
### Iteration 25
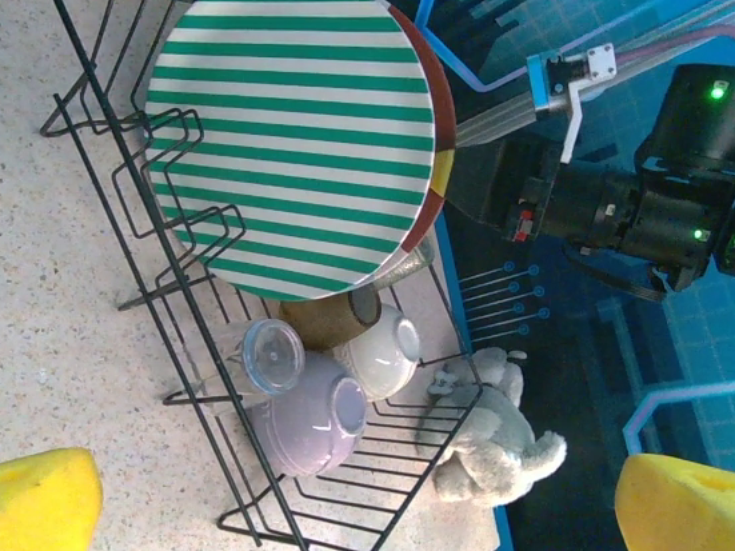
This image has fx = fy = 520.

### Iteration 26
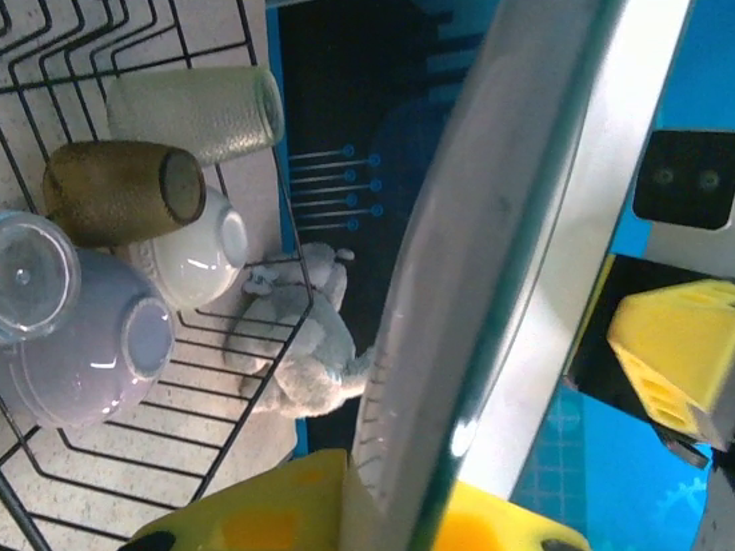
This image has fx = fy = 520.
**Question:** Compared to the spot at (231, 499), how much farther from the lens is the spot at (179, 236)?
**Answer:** 12.4 in.

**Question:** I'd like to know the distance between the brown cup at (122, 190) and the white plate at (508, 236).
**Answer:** 12.2 in.

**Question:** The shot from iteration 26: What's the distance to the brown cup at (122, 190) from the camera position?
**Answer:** 12.2 in.

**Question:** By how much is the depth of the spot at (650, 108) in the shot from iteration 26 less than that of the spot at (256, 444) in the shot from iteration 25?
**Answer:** 6.2 in.

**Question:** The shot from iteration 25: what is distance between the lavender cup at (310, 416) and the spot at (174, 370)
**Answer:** 4.7 in.

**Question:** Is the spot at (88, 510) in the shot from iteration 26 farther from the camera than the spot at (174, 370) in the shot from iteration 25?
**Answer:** No.

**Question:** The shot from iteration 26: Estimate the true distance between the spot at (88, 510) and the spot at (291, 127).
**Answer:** 23.6 in.

